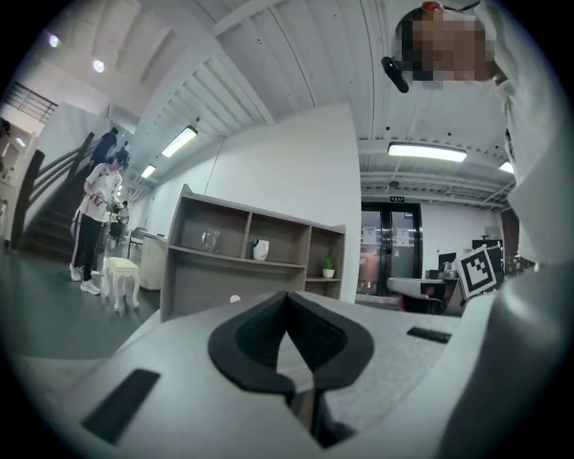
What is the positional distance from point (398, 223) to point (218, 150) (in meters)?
4.350

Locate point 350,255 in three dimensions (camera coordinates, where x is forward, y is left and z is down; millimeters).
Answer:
(866, -443, 196)

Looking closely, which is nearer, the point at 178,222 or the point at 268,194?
the point at 178,222

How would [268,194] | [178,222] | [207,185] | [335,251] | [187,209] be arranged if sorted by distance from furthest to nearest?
1. [207,185]
2. [268,194]
3. [335,251]
4. [187,209]
5. [178,222]

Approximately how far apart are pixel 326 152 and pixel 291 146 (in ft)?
1.323

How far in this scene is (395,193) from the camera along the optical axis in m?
2.855

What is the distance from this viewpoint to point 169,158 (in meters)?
2.522

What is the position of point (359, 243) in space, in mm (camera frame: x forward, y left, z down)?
(862, -506, 110)

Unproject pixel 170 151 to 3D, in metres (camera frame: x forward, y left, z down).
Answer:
(1.821, 2.066, -1.382)

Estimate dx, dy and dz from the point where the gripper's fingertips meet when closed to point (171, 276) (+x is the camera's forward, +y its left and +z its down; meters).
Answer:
(0.372, 0.514, 0.166)

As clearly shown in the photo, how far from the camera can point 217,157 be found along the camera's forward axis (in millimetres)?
1932

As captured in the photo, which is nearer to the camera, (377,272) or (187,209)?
(187,209)

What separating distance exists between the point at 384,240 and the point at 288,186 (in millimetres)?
3153

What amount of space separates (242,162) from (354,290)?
70.33 inches

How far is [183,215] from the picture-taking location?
1.773 ft

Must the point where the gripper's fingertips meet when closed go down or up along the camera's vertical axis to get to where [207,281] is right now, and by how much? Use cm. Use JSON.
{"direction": "down", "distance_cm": 21.0}

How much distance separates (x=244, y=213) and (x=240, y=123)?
1.997 meters

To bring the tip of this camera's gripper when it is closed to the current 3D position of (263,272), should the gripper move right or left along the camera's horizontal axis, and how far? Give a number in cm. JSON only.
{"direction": "left", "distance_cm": 12.6}

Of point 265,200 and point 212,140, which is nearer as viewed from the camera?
point 265,200

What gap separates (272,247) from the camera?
2.427 ft

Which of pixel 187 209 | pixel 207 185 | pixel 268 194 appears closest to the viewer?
pixel 187 209

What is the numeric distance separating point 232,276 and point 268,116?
182.2 cm

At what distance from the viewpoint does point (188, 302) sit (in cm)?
53.5

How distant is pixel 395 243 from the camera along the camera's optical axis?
2.864 m

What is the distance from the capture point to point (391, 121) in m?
1.269

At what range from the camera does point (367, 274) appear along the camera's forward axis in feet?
9.838

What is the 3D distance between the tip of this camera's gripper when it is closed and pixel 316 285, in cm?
78.7
